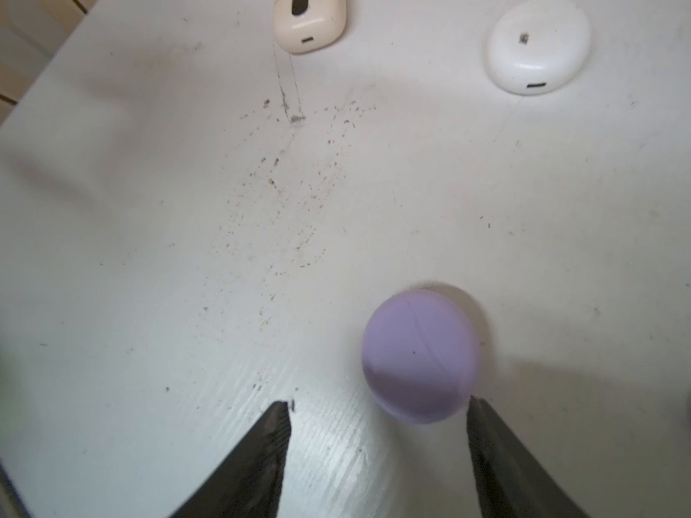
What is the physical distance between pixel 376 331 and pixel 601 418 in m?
0.091

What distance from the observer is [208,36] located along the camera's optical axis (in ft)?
0.871

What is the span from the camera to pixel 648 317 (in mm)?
103

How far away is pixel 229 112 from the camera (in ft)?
0.738

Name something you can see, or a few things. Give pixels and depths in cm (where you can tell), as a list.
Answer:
- scuffed white table (133, 225): 22.4 cm
- closed lilac case (420, 357)
- white case (537, 44): 13.6 cm

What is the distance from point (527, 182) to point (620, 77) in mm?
71

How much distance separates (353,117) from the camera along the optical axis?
0.598 ft

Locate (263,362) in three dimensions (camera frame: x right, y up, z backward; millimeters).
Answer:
(-42, -51, -158)

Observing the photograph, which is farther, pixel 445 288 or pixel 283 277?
pixel 283 277

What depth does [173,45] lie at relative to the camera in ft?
0.920

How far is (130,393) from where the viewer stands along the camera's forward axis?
183 millimetres

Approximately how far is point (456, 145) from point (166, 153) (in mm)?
214

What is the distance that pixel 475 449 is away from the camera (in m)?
0.093

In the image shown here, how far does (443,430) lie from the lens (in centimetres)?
12.0

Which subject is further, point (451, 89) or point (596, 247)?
point (451, 89)

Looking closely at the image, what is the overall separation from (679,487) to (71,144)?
44.2 centimetres

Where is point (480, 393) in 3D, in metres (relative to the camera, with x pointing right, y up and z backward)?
(0.058, -0.053, -0.119)

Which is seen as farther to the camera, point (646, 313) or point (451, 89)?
point (451, 89)
